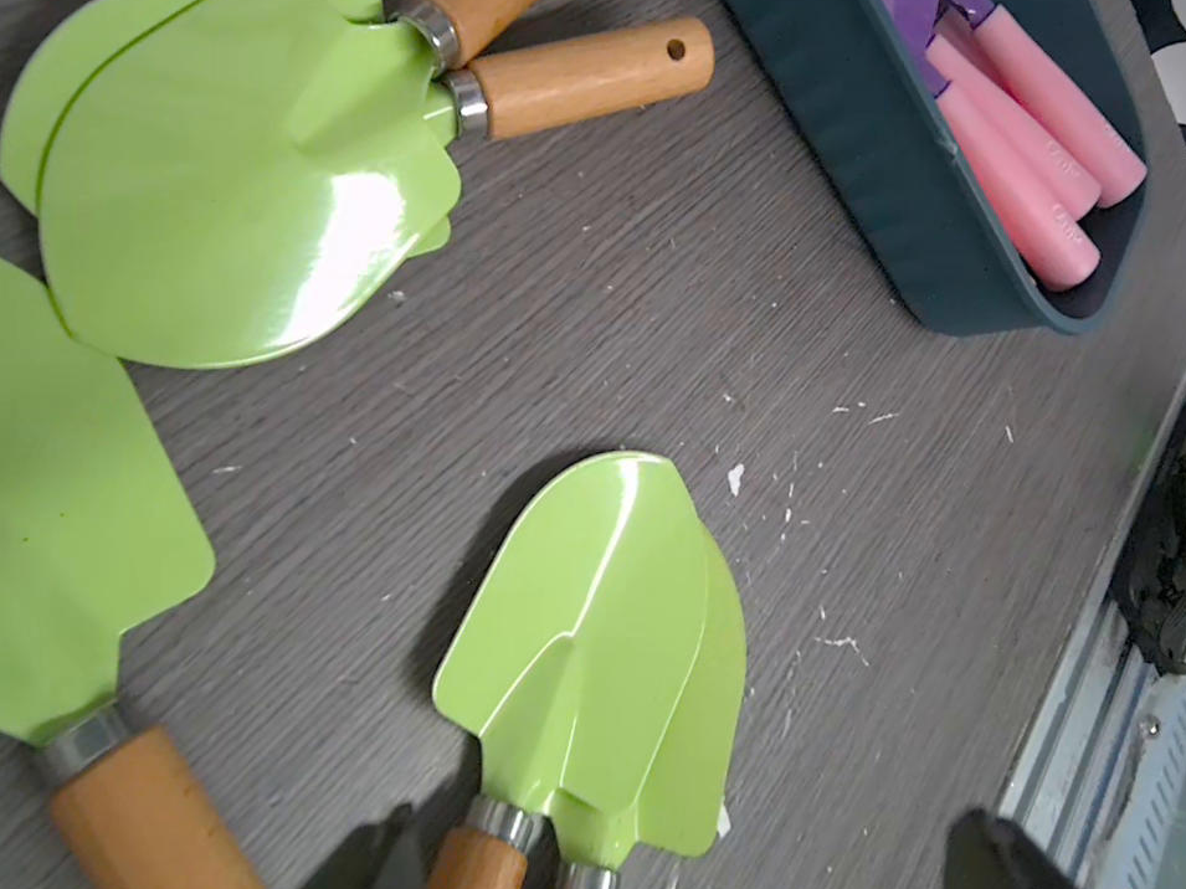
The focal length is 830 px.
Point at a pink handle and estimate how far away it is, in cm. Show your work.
Location: (1056, 99)
Opposite edges: (982, 22), (1131, 191)
Apparent size = √((1131 - 982)² + (191 - 22)²) = 225 px
Physical size ≈ 9.9 cm
Depth = focal length · physical size / apparent size = 830 · 9.9 / 225 = 36.5 cm
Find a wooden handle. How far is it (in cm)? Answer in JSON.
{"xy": [153, 844], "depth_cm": 16.0}
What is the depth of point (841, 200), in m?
0.353
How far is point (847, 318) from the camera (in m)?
0.345
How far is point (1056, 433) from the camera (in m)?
0.433
